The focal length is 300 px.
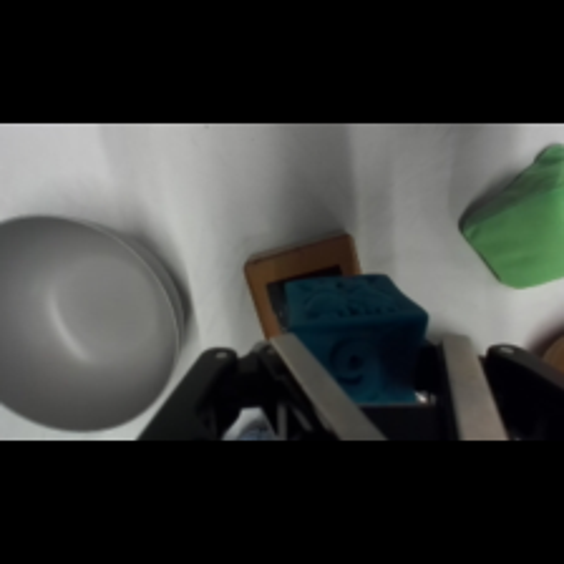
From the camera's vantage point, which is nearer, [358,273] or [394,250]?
[358,273]

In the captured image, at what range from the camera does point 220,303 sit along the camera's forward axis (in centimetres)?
28.7

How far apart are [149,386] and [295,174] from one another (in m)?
0.23

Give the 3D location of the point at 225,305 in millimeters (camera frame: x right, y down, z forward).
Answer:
(-54, 19, 287)

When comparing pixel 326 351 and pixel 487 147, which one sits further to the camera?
pixel 487 147

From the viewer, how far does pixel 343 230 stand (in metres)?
0.27

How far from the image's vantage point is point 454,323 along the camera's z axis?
0.28m

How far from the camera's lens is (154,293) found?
0.934 ft

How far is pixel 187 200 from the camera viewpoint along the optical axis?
10.43 inches

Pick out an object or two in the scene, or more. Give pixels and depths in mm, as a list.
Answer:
- grey bowl (81, 321): 293 mm

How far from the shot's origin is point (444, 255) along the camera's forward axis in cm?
26.9

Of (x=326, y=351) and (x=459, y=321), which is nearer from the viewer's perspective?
(x=326, y=351)

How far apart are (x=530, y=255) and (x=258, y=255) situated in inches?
8.49

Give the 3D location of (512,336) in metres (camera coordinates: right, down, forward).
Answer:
(0.214, 0.047, 0.284)

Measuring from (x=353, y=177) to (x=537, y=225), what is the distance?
14.0 cm

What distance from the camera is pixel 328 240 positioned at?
23.1 centimetres

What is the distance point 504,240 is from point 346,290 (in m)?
0.18

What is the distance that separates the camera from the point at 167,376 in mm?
250
